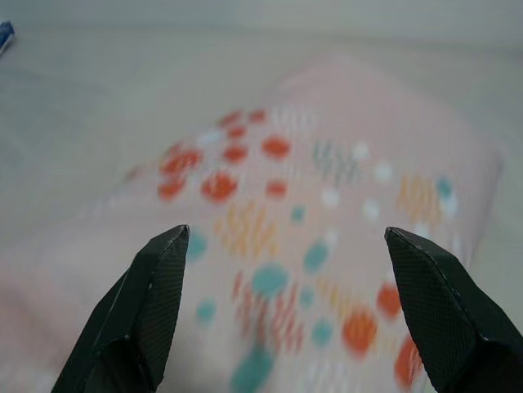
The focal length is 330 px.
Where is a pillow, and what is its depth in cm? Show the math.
Position in the image: (289, 191)
Opposite edges: (64, 223), (485, 223)
Size in pixels = 485 - 64 = 421 px
True size ≈ 42.1 cm
Depth = focal length × true size / size in pixels = 330 × 42.1 / 421 = 33.0 cm
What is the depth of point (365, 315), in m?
0.259
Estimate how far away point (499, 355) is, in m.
0.064
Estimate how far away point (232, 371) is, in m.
0.229
